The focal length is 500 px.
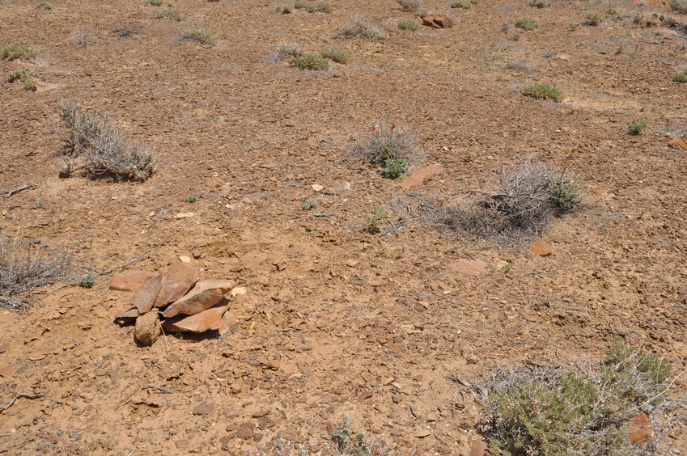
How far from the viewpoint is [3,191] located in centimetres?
496

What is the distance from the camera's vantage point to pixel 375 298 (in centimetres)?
371

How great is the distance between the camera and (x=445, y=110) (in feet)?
22.5

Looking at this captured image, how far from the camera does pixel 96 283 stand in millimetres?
3785

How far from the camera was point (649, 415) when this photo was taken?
2.84 meters

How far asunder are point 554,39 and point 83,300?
10904 millimetres

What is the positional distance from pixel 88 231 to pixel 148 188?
841mm

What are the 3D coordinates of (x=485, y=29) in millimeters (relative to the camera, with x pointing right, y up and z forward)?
(3310, 4644, 11672)

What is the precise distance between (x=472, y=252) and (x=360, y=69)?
5284 millimetres

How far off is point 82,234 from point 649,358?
440cm

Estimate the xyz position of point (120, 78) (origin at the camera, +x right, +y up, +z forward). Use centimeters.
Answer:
(-343, 231, 770)

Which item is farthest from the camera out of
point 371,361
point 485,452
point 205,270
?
point 205,270

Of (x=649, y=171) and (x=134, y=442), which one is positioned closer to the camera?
(x=134, y=442)

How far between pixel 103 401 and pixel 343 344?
4.85ft

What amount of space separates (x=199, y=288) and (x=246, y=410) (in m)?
0.97

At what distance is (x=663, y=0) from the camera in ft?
46.2

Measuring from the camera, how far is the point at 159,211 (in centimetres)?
469

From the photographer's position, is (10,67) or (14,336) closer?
(14,336)

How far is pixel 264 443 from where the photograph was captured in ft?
8.84

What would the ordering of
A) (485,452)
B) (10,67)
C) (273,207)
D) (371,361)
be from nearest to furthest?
1. (485,452)
2. (371,361)
3. (273,207)
4. (10,67)

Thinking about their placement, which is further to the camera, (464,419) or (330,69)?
(330,69)

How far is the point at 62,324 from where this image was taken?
3.40 metres

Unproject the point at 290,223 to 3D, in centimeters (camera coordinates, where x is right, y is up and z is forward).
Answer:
(-48, 4, 452)
